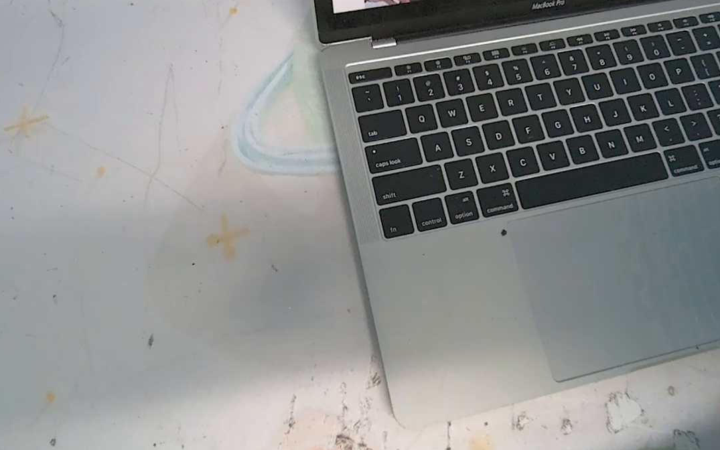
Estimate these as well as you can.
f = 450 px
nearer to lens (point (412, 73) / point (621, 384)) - Point (621, 384).
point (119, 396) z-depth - 23.2 centimeters.
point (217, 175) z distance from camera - 26.7 centimeters.
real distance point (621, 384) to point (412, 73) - 20.6 centimeters.
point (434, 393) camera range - 22.7 centimeters.
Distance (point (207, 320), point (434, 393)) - 12.4 centimeters.
